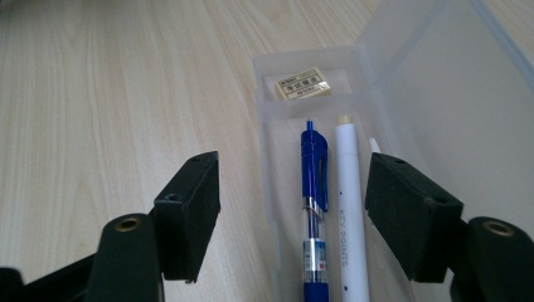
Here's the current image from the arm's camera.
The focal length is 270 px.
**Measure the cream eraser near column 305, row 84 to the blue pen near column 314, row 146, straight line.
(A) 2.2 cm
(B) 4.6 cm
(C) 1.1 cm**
(B)

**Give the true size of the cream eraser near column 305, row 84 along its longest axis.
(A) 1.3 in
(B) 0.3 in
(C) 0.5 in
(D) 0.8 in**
(A)

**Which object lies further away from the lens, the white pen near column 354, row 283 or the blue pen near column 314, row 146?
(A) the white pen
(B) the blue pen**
(B)

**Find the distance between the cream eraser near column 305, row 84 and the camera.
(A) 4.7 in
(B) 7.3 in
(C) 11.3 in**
(B)

